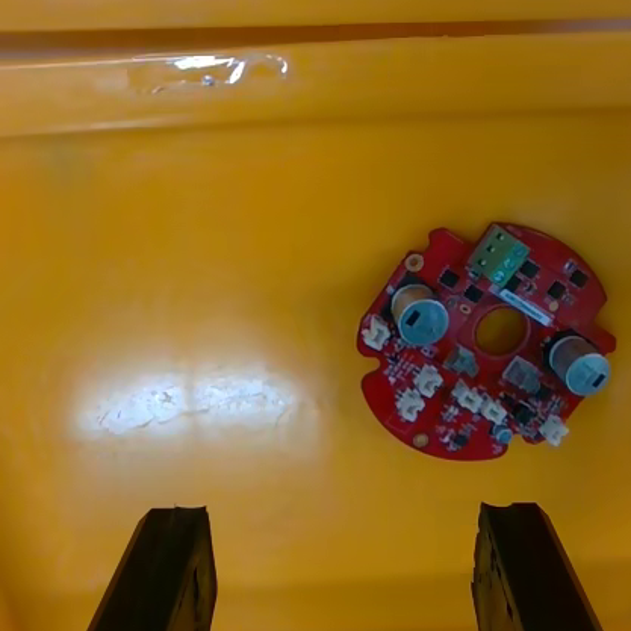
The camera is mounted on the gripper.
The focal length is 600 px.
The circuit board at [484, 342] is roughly 87 millimeters across.
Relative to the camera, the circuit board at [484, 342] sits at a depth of 212 millimeters.
